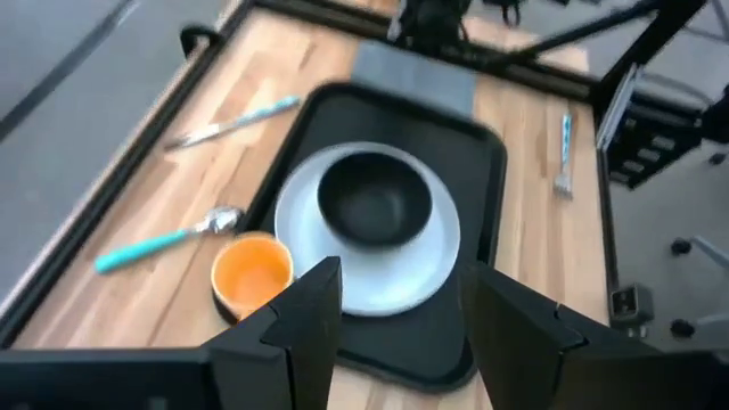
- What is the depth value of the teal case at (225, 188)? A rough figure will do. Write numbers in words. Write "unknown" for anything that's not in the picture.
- unknown
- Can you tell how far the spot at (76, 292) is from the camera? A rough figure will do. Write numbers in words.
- Eighteen inches.
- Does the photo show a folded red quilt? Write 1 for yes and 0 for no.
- 0
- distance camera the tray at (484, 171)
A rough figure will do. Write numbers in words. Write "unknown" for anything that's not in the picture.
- Twenty-five inches.
